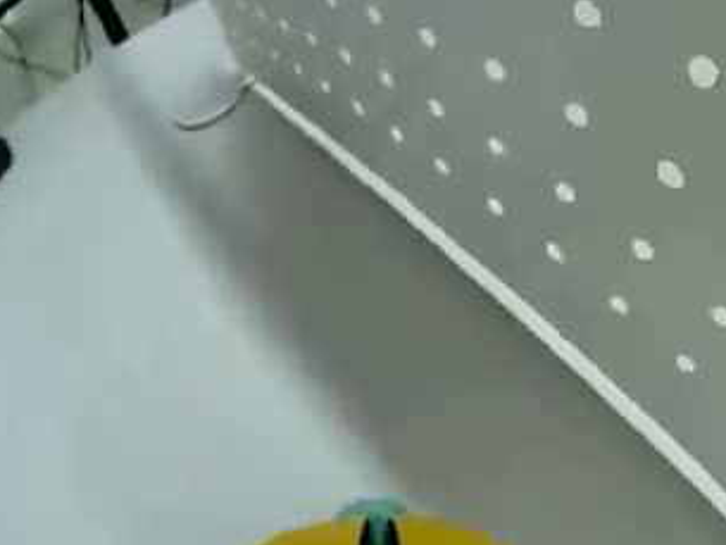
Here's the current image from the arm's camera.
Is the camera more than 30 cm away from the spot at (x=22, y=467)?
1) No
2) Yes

1

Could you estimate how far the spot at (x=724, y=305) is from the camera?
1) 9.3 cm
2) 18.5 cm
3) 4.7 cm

1

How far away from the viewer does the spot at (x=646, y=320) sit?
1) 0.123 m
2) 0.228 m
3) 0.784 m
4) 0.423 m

1

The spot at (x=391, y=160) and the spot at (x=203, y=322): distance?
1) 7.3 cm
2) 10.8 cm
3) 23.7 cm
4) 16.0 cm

2

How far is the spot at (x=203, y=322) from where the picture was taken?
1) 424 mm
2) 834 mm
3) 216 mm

3

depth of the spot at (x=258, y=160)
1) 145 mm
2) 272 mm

2

